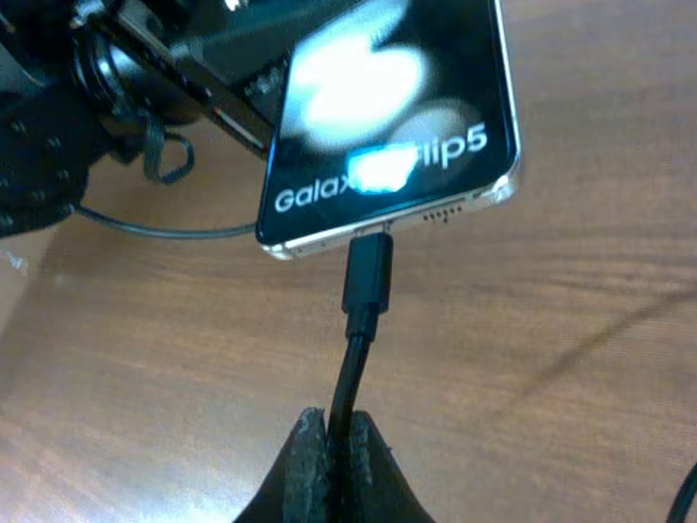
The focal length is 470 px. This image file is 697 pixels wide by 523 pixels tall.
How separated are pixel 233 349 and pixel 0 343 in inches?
18.71

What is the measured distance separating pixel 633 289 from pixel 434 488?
169 mm

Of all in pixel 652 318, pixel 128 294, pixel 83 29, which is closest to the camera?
pixel 83 29

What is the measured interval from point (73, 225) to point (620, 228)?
2.376ft

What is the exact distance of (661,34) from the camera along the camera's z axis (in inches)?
13.40

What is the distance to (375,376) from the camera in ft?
1.12

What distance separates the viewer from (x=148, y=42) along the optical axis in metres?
0.17

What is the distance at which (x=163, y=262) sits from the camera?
544mm

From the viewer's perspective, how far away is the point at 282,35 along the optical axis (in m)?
0.16

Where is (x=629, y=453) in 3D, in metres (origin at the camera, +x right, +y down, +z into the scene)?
(0.147, 0.101, 0.247)

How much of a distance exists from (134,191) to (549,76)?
1.780ft

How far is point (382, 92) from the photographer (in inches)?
4.96

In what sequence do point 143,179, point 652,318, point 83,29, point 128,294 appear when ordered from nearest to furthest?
point 83,29 → point 652,318 → point 128,294 → point 143,179

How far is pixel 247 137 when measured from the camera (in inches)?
8.37

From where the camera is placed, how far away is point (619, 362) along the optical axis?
0.877ft

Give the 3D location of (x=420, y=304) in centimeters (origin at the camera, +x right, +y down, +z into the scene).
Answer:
(5.3, 3.2, 34.9)

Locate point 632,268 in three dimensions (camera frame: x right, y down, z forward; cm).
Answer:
(17.1, 0.4, 28.5)

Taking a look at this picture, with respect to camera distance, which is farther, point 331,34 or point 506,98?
point 331,34

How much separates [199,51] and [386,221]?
0.10 meters

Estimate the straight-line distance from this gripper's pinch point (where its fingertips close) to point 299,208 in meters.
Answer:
0.06

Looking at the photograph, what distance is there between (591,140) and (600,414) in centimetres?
18.8

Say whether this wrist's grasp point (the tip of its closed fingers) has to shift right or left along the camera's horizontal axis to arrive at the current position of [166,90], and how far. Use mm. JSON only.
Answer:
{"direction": "left", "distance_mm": 73}

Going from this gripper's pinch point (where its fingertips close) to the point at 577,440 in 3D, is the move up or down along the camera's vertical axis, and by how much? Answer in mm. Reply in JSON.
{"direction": "down", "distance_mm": 65}

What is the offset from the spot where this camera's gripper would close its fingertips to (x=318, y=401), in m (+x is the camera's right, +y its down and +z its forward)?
(-0.021, 0.072, 0.263)

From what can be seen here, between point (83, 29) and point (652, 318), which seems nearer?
point (83, 29)

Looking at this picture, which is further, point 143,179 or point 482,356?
point 143,179

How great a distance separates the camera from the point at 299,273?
16.69 inches
